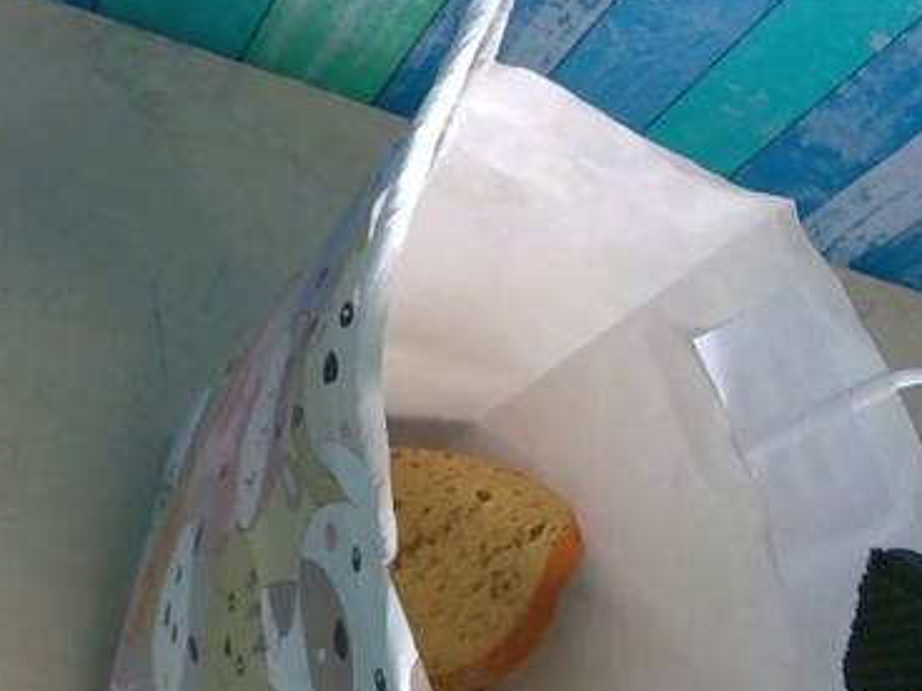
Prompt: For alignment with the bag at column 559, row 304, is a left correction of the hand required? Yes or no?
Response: No.

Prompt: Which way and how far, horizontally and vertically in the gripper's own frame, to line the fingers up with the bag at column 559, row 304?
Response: 2.5 in right; 3.7 in down.

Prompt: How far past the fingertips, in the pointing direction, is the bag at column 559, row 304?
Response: Approx. 9.0 in.

